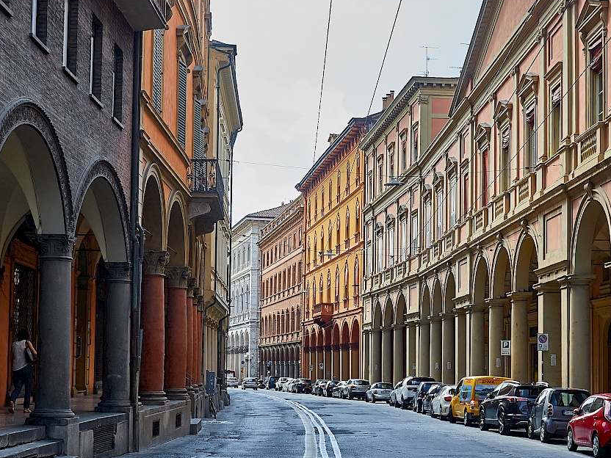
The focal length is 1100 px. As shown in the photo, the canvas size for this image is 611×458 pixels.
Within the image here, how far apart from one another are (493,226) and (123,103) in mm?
22548

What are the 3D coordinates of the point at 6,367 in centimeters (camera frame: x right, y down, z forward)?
(-691, 321, 2583)

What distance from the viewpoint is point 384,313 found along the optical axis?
226ft

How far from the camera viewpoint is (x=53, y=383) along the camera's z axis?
1778cm

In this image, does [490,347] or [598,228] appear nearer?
[598,228]

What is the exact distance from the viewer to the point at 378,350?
69994 millimetres

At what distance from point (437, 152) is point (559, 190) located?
23514 millimetres

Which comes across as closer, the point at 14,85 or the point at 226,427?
the point at 14,85

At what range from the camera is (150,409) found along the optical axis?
80.0ft

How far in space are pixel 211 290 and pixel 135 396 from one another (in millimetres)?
28082

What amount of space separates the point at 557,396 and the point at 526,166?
40.6ft

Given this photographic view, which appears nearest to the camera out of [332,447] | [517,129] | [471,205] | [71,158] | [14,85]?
[14,85]

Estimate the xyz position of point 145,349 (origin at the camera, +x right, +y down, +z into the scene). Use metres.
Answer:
(-3.78, 2.85, 26.27)

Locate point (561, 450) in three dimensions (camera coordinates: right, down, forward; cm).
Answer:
(571, 494, 2427)

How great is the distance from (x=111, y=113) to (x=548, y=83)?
58.2 ft

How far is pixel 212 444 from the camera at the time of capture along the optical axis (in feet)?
81.9

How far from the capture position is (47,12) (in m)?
17.0

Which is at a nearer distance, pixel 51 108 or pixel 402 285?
pixel 51 108

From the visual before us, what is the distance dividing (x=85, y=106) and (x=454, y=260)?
32.0 m

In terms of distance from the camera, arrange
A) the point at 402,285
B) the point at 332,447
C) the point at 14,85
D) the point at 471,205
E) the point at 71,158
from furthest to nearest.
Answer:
the point at 402,285 → the point at 471,205 → the point at 332,447 → the point at 71,158 → the point at 14,85

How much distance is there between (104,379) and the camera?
73.1 ft

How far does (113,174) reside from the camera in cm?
2149

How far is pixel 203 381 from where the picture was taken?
150 feet
